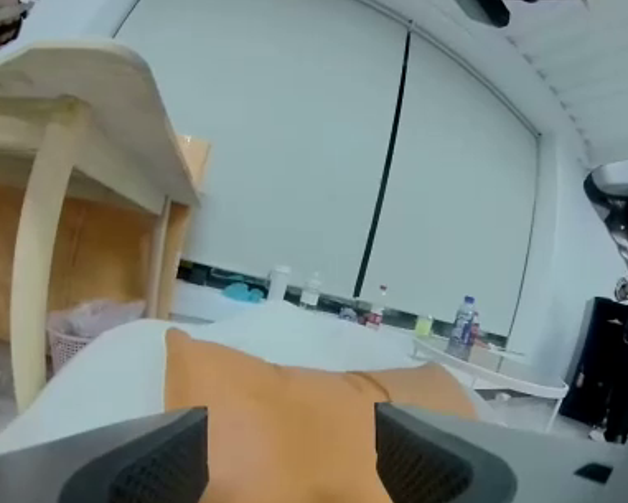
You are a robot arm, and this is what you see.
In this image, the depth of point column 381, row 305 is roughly 119.2 centimeters.
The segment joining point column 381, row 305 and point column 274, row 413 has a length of 110.2 centimeters.
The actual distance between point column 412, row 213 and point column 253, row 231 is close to 95.3 centimeters.
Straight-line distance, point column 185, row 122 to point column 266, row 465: 136.8 centimeters.
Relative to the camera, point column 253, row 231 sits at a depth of 118.3 centimeters.
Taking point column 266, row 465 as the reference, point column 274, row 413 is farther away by 3.7 centimeters.
